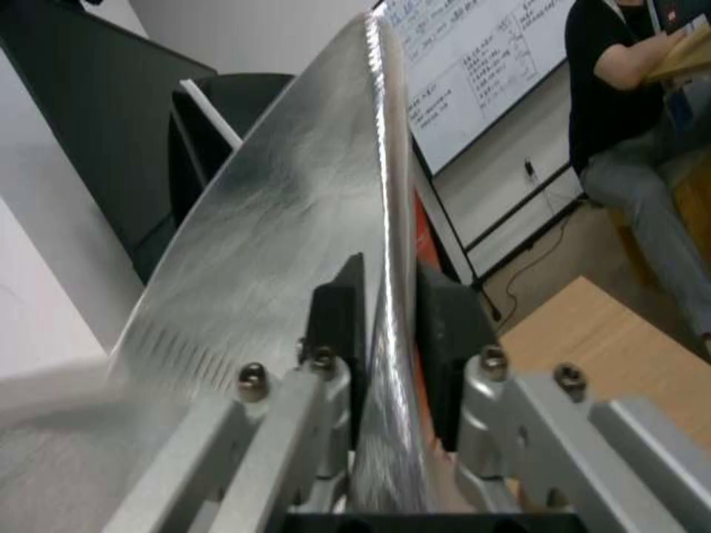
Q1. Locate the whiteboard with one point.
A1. [474, 82]

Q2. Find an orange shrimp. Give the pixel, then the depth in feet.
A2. Orange shrimp not visible.

